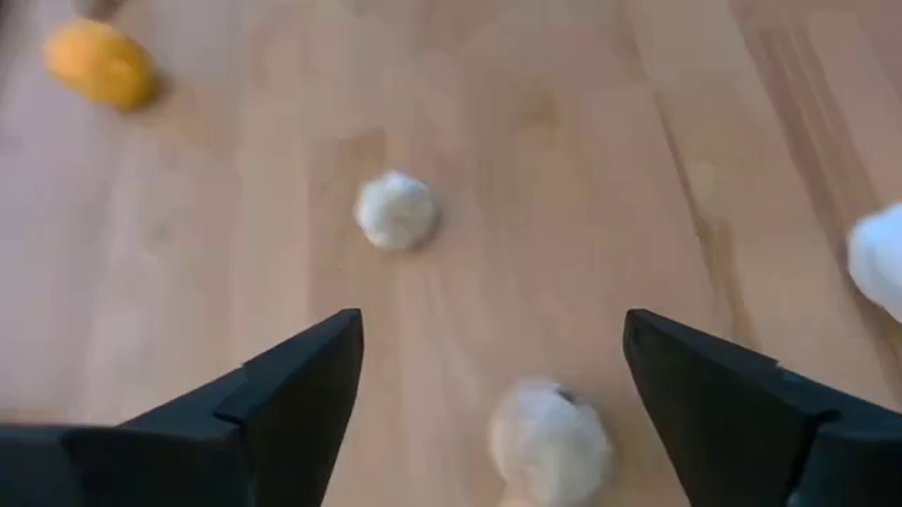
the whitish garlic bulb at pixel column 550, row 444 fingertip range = 6.1 cm
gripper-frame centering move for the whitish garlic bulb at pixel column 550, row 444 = right 2.1 cm and down 5.3 cm
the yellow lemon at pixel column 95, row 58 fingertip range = 31.8 cm
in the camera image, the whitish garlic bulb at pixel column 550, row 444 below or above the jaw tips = below
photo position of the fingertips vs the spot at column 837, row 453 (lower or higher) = higher
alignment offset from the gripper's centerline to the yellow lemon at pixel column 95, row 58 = left 23.1 cm and up 7.6 cm
